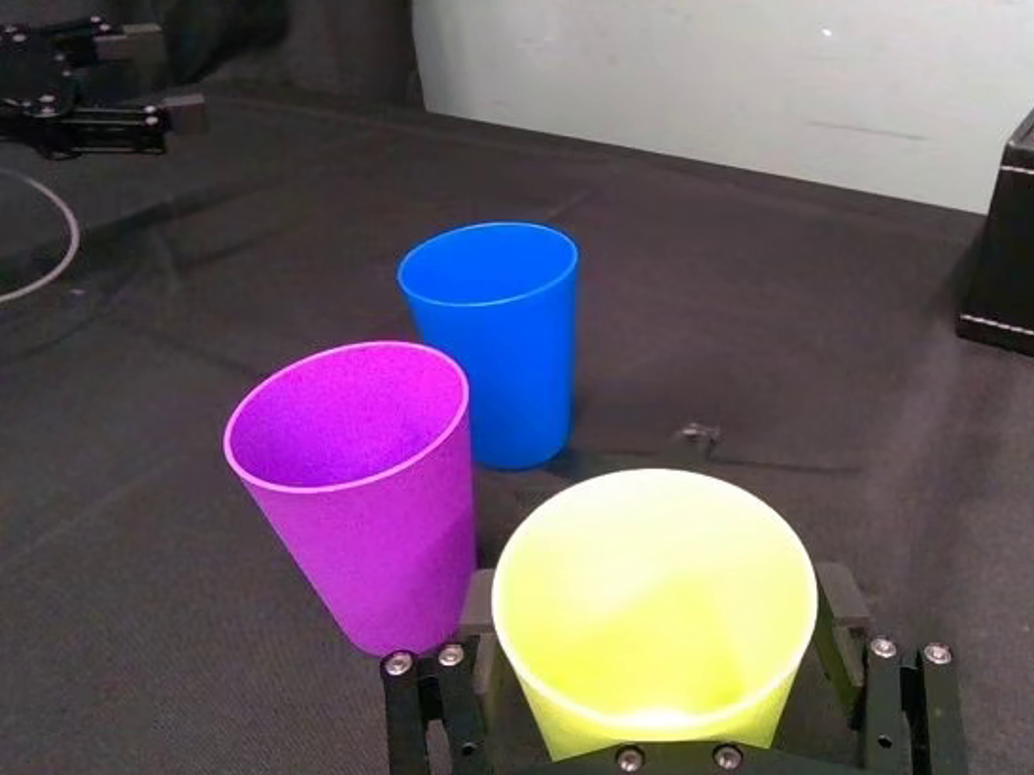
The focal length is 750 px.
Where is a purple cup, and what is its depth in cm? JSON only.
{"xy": [346, 445], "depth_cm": 23.6}
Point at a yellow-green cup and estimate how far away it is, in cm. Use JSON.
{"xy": [653, 594], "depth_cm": 17.8}
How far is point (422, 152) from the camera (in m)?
0.610
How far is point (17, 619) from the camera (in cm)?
24.7
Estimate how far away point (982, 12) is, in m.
0.634
